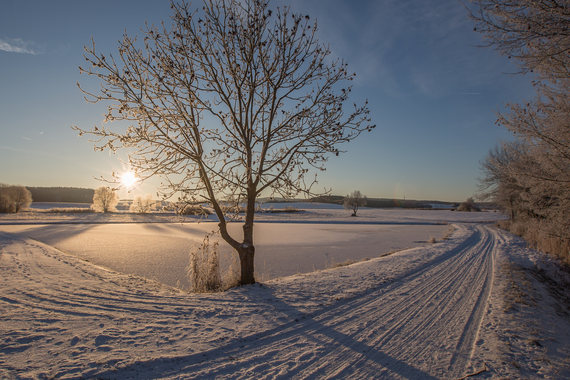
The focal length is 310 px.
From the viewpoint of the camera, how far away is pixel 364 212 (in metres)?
70.3

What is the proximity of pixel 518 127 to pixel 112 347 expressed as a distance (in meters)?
9.45

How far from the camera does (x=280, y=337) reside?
4.21 m

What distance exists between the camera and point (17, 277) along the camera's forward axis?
6.91 meters

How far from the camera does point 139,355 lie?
3435mm

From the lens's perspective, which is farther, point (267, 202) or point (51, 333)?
point (267, 202)

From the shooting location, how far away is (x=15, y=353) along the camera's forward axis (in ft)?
10.7

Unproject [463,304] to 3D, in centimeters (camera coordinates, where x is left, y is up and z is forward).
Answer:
(-331, -217, 618)

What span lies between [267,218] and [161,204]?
38.7 m

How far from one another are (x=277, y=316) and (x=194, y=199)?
3.48 m

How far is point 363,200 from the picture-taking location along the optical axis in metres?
69.2

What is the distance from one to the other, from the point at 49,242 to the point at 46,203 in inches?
2459

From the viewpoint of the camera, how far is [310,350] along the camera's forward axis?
3.84 metres

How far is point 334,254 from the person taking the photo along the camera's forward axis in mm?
14407

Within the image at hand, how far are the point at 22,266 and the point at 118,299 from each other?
5115mm

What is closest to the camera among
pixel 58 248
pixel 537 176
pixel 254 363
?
pixel 254 363

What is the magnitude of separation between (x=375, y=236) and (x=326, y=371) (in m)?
20.9

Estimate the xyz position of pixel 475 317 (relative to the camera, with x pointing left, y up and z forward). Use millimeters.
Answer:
(-3116, -2126, 5455)

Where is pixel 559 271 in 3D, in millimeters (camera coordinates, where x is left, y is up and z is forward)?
(-8580, -2587, 10682)

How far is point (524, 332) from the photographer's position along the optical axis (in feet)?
16.1

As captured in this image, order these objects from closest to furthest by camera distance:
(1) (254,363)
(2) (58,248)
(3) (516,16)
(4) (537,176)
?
(1) (254,363) → (3) (516,16) → (4) (537,176) → (2) (58,248)

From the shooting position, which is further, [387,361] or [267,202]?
[267,202]

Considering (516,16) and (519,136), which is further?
(519,136)
